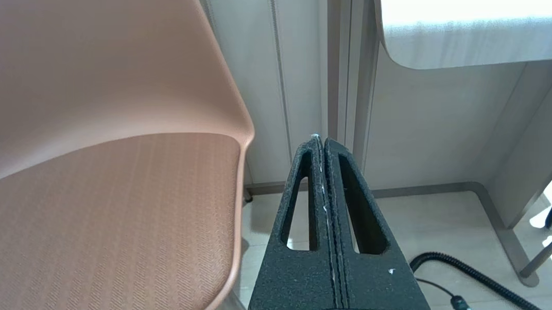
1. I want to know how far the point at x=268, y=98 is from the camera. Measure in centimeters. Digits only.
87
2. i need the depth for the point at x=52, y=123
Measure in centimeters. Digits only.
54
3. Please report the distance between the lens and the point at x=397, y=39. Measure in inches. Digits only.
11
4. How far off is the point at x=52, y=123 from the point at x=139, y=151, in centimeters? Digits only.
15
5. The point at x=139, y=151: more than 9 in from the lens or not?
yes
